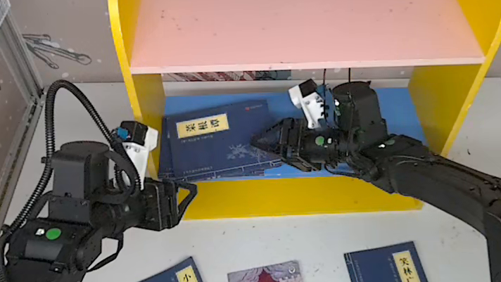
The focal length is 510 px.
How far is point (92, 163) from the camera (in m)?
0.598
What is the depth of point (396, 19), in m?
0.762
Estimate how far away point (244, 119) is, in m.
0.925
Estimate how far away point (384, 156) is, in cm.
71.2
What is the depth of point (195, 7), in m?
0.774
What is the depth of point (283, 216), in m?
1.012
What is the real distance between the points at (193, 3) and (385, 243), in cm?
54.9
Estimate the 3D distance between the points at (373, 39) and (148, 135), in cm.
34.8
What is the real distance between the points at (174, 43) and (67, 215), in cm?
28.4
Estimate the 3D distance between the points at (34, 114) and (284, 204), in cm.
65.8
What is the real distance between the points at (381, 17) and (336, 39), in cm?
8.4
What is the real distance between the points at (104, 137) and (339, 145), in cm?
35.1
